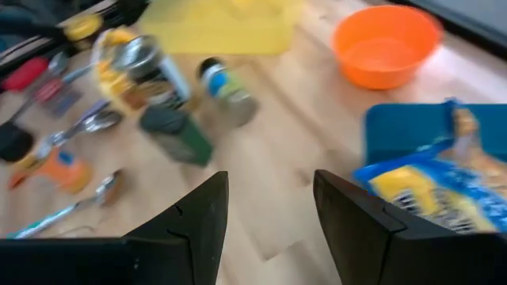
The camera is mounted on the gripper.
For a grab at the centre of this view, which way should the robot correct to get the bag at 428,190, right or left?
right
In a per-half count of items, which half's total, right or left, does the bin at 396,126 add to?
right
